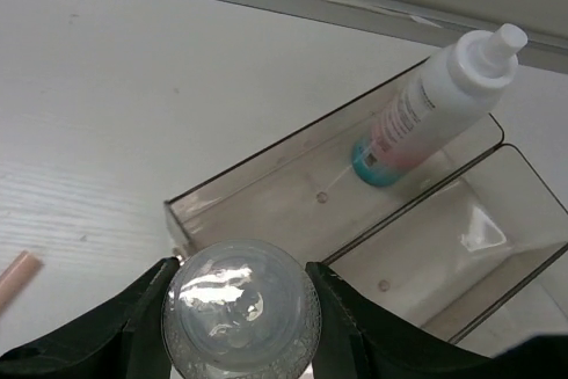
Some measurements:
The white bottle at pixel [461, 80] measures 4.2 cm across.
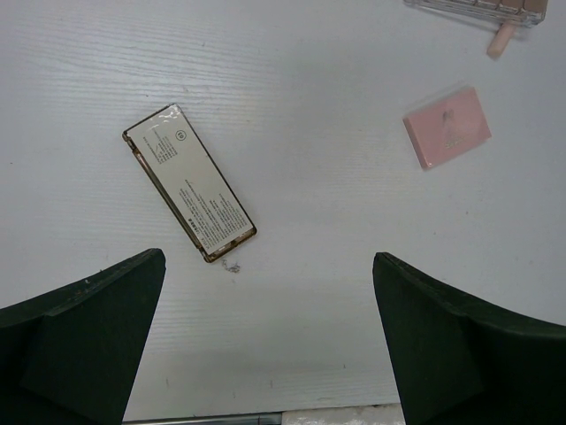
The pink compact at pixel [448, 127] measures 5.3 cm across.
